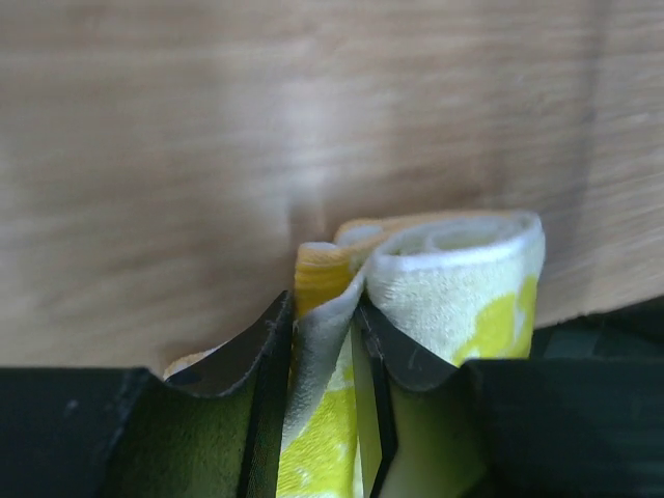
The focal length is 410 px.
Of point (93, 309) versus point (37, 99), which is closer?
point (37, 99)

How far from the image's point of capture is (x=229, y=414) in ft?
0.16

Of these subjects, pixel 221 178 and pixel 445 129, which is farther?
pixel 445 129

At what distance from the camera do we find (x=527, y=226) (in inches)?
5.46

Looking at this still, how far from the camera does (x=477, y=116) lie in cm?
16.3

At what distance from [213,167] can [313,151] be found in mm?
34

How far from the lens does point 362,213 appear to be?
15.4 centimetres

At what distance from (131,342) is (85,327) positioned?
0.048 feet

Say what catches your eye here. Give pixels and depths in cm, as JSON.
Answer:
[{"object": "towel", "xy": [467, 285], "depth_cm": 12.3}]

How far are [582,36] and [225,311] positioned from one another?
0.19 m

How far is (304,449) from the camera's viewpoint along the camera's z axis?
0.14 m

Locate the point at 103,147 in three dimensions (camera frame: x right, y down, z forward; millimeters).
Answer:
(-64, -29, 112)

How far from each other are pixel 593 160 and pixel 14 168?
0.773 feet

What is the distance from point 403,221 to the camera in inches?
5.89

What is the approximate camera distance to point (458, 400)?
40 mm

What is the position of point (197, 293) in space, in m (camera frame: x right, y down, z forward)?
(-0.046, 0.014, 0.137)

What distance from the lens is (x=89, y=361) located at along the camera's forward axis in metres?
0.13

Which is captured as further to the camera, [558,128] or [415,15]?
[558,128]
